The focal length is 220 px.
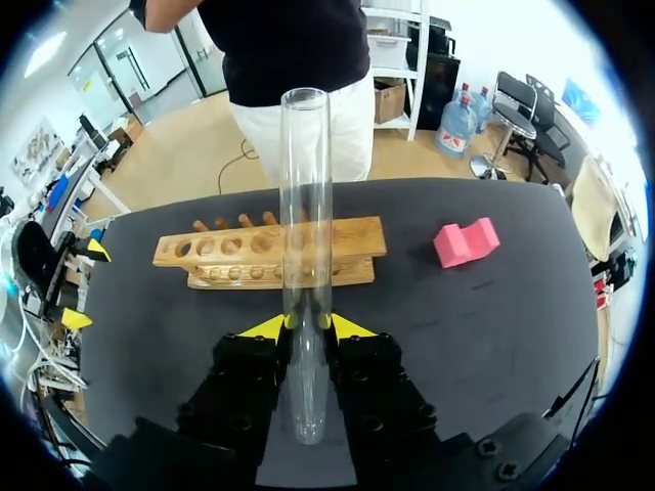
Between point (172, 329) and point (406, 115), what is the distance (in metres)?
1.812

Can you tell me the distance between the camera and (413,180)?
1.009ft

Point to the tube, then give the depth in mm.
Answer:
[306,184], 90 mm

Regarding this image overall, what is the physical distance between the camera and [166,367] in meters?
0.208

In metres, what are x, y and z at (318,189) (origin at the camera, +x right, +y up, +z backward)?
(0.002, 0.021, -0.091)

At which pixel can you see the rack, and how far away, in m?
(236,252), 0.186 m

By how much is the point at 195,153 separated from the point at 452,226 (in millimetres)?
2156

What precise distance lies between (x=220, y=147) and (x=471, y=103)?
2125 millimetres

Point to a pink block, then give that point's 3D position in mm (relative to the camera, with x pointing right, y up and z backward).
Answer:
(466,242), at (192, -6, -225)

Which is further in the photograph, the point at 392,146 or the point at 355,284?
the point at 392,146

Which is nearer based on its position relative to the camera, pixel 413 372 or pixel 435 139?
pixel 413 372

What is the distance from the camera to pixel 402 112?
4.373ft

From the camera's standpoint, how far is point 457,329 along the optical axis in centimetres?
19.9

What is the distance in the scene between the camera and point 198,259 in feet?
0.612

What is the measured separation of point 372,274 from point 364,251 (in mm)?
72

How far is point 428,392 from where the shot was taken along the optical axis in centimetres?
17.1

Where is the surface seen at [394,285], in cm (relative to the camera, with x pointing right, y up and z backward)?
(9.3, -5.6, -23.7)

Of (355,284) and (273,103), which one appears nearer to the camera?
(355,284)

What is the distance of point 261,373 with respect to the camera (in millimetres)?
63

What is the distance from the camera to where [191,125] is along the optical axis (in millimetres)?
2070
